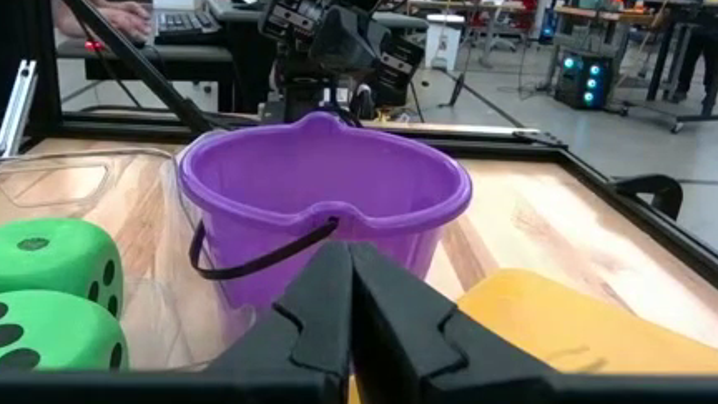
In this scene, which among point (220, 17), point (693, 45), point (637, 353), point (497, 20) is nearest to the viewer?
point (637, 353)

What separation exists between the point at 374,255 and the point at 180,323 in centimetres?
31.9

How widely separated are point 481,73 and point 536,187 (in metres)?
5.236

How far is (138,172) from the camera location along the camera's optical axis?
2.053ft

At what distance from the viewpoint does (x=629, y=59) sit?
204.09 inches

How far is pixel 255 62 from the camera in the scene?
3.652 ft

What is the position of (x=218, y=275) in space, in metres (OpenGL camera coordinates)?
(-0.071, -0.037, -0.269)

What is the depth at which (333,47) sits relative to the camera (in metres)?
0.534

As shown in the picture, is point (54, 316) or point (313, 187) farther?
point (313, 187)

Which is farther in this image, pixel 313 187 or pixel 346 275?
pixel 313 187

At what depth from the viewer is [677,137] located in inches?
164.82

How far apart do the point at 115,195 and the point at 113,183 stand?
31mm

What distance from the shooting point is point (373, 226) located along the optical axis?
25.0cm

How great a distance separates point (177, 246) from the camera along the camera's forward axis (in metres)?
0.479

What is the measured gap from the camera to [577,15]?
4879 millimetres

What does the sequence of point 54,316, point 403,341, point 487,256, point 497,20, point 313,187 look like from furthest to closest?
point 497,20, point 487,256, point 313,187, point 54,316, point 403,341

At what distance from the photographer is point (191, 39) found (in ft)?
3.710

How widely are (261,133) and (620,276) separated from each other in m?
0.350

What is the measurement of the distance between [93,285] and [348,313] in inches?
10.72

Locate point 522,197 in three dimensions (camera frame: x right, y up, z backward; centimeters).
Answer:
(19.1, 0.7, -66.8)

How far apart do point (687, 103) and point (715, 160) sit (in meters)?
1.256

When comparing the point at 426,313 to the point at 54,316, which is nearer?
the point at 426,313

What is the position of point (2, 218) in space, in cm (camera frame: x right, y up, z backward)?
(-34.5, -1.7, -49.1)
